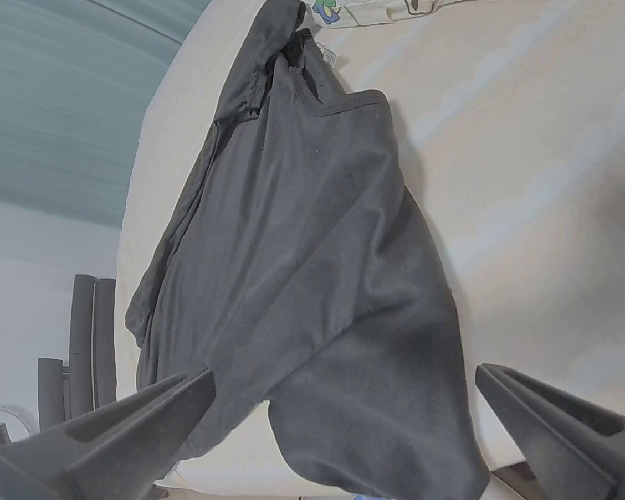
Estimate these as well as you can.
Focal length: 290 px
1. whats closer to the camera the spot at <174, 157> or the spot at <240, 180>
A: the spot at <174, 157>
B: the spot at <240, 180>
B
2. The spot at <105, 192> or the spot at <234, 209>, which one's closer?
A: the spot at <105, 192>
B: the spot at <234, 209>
B
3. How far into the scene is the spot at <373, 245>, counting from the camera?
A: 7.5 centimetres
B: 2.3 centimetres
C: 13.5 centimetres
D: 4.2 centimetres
C
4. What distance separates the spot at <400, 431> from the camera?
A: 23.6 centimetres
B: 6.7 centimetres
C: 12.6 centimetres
C
